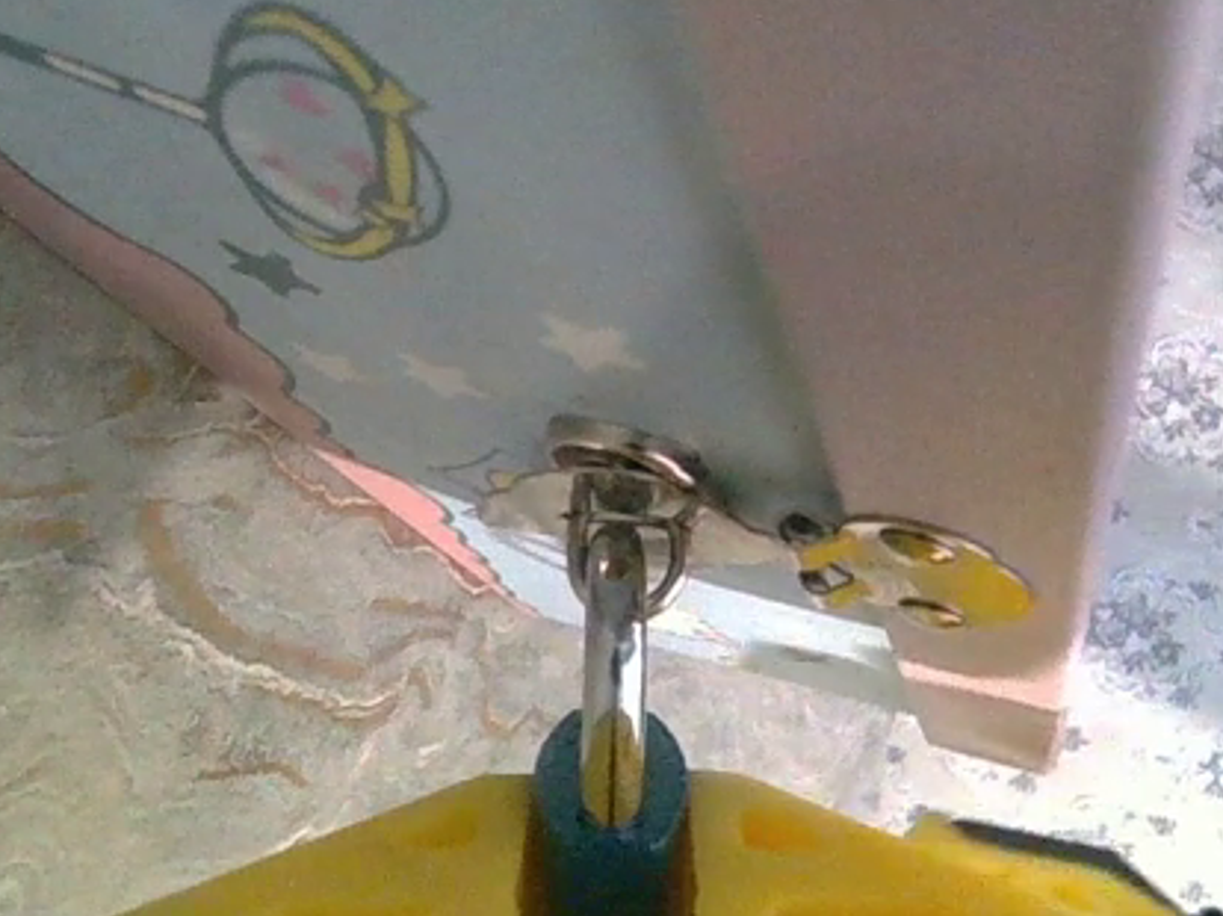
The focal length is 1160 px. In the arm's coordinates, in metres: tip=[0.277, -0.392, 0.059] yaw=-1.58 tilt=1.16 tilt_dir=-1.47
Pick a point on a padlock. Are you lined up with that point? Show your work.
Padlock: pixel (607, 852)
Where the gripper would land if lowered vertically: (191, 714)
Offset right in the picture ~ -0.014 m, ignoring height (the point only appears right of the landing spot because of the viewpoint)
Offset up in the picture ~ 0.012 m, ignoring height (the point only appears below the landing spot because of the viewpoint)
Picture right, in the arm's axes = (cos(yaw), sin(yaw)) = (cos(-1.58), sin(-1.58)) = (-0.009, -1.000)
Picture up, in the arm's axes = (-sin(yaw), cos(yaw)) = (1.000, -0.009)
Move = offset right * picture right + offset up * picture up = -0.014 * (-0.009, -1.000) + 0.012 * (1.000, -0.009) = (0.012, 0.014) m
New position = tip + move = (0.277, -0.392) + (0.012, 0.014) = (0.289, -0.378) m
Distance to move = sqrt(0.012**2 + 0.014**2) = 0.018 m
Lined up (within 0.02 m)? 0.018 < 0.02, so yes
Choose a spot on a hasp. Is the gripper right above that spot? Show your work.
Hasp: pixel (636, 474)
Where the gripper would land if lowered vertically: (191, 714)
Offset right in the picture ~ -0.004 m
Offset up in the picture ~ 0.034 m
Picture right, in the arm's axes = (cos(yaw), sin(yaw)) = (cos(-1.58), sin(-1.58)) = (-0.009, -1.000)
Picture up, in the arm's axes = (-sin(yaw), cos(yaw)) = (1.000, -0.009)
Move = offset right * picture right + offset up * picture up = -0.004 * (-0.009, -1.000) + 0.034 * (1.000, -0.009) = (0.034, 0.004) m
New position = tip + move = (0.277, -0.392) + (0.034, 0.004) = (0.311, -0.388) m
Distance to move = sqrt(0.034**2 + 0.004**2) = 0.034 m
Lined up (within 0.02 m)? 0.034 >= 0.02, so no
